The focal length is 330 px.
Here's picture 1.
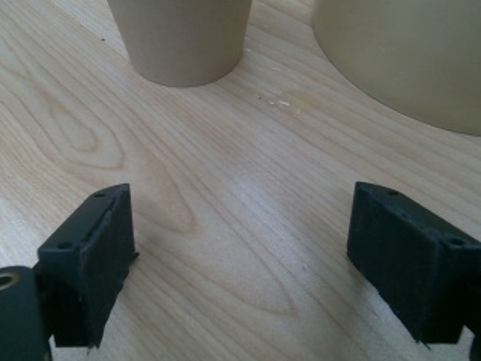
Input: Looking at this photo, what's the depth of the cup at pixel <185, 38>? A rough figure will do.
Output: 5 inches from the camera.
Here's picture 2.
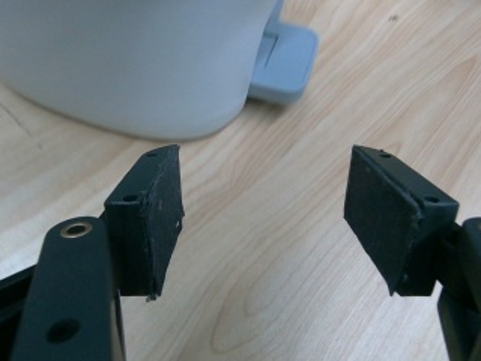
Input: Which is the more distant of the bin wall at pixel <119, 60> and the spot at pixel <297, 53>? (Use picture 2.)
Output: The spot at pixel <297, 53> is the farther one.
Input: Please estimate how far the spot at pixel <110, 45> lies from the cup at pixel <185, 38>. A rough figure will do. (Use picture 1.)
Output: Estimated: 2 inches.
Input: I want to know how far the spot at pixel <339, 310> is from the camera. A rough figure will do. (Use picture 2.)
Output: 6 inches, roughly.
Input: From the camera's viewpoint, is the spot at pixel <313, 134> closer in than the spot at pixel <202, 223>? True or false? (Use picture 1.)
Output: false
